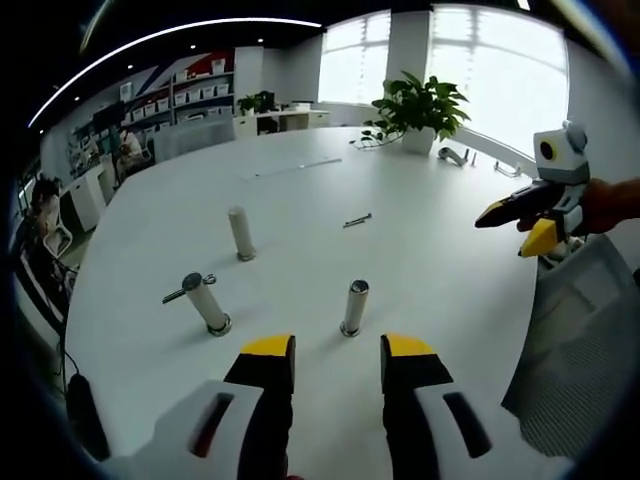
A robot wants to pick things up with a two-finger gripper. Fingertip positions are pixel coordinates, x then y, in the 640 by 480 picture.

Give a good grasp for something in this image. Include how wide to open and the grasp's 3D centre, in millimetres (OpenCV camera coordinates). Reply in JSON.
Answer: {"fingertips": [[331, 305], [376, 314]], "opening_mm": 37, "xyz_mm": [16, 53, 164]}

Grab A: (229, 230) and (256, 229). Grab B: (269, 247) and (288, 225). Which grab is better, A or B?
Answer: A

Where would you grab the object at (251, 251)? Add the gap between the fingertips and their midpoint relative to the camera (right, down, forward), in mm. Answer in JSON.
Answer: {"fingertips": [[224, 237], [257, 229]], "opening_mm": 42, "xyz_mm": [-109, -12, 230]}

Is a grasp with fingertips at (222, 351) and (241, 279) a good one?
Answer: No

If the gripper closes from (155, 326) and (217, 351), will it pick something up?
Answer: No

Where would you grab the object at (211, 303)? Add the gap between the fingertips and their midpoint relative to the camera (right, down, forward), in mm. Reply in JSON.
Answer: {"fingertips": [[186, 340], [216, 275]], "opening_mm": 72, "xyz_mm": [-114, 53, 150]}

